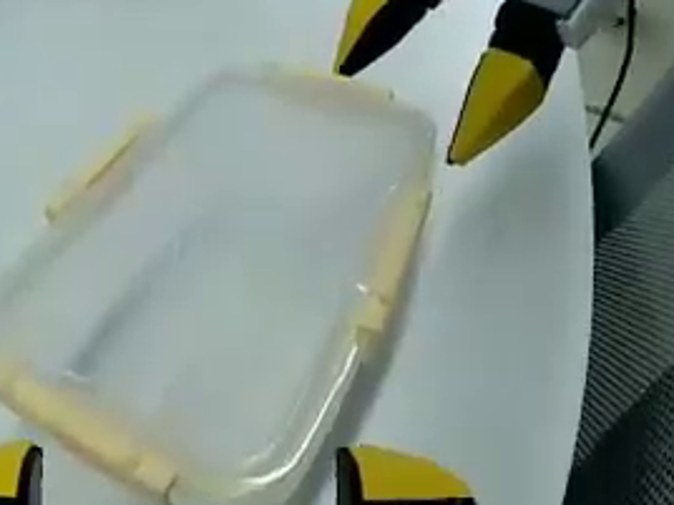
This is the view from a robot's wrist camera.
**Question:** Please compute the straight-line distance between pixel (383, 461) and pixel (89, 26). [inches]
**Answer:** 18.4 inches

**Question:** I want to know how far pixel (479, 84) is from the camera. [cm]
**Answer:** 18.9 centimetres

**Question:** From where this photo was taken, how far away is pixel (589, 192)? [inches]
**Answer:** 12.1 inches

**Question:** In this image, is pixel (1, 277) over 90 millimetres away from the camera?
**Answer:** yes

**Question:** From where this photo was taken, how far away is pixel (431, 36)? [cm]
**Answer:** 42.8 centimetres

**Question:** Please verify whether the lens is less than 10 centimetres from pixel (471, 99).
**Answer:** no

